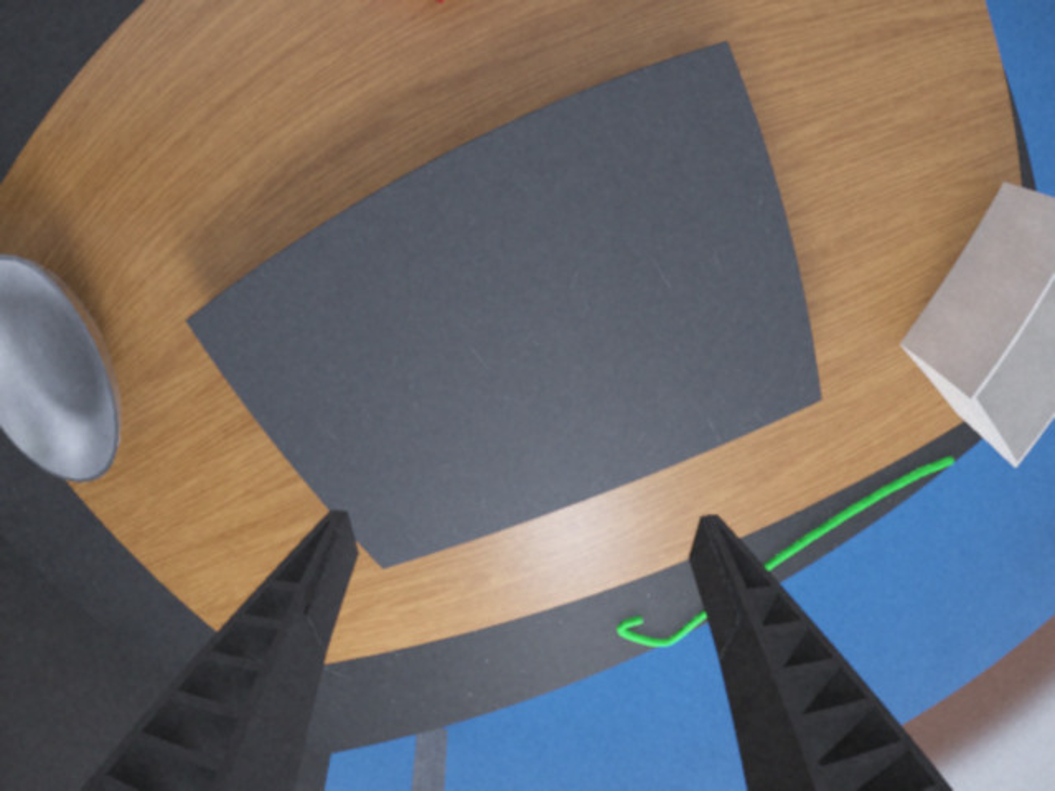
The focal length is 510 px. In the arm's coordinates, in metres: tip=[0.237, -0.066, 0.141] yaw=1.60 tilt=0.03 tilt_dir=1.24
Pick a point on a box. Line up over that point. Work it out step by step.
Box: at (531, 315)
Where the gripper would land: (517, 344)
Error right in the picture ≈ 0.005 m
Error up in the picture ≈ 0.013 m
Picture right, in the arm's axes = (cos(yaw), sin(yaw)) = (cos(1.60), sin(1.60)) = (-0.029, 1.000)
Picture up, in the arm's axes = (-sin(yaw), cos(yaw)) = (-1.000, -0.029)
Move = error right × picture right + error up × picture up = 0.005 × (-0.029, 1.000) + 0.013 × (-1.000, -0.029) = (-0.013, 0.005) m
Target = tip + move = (0.237, -0.066) + (-0.013, 0.005) = (0.224, -0.061) m
Distance to move = √((-0.013)² + 0.005²) = 0.014 m
Lined up before moving (within 0.02 m)? 0.014 < 0.02, so yes
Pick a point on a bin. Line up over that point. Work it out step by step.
Bin: at (993, 320)
Where the gripper would land: (517, 344)
Error right in the picture ≈ 0.236 m
Error up in the picture ≈ 0.029 m
Picture right, in the arm's axes = (cos(yaw), sin(yaw)) = (cos(1.60), sin(1.60)) = (-0.029, 1.000)
Picture up, in the arm's axes = (-sin(yaw), cos(yaw)) = (-1.000, -0.029)
Move = error right × picture right + error up × picture up = 0.236 × (-0.029, 1.000) + 0.029 × (-1.000, -0.029) = (-0.036, 0.235) m
Target = tip + move = (0.237, -0.066) + (-0.036, 0.235) = (0.201, 0.169) m
Distance to move = √((-0.036)² + 0.235²) = 0.238 m
Lined up before moving (within 0.02 m)? 0.238 ≥ 0.02, so no
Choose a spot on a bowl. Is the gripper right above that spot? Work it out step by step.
Bowl: at (55, 376)
Where the gripper would land: (517, 344)
Error right in the picture ≈ -0.291 m
Error up in the picture ≈ -0.020 m
Picture right, in the arm's axes = (cos(yaw), sin(yaw)) = (cos(1.60), sin(1.60)) = (-0.029, 1.000)
Picture up, in the arm's axes = (-sin(yaw), cos(yaw)) = (-1.000, -0.029)
Move = error right × picture right + error up × picture up = -0.291 × (-0.029, 1.000) + (-0.020) × (-1.000, -0.029) = (0.028, -0.290) m
Target = tip + move = (0.237, -0.066) + (0.028, -0.290) = (0.265, -0.356) m
Distance to move = √(0.028² + (-0.290)²) = 0.291 m
Lined up (within 0.02 m)? 0.291 ≥ 0.02, so no
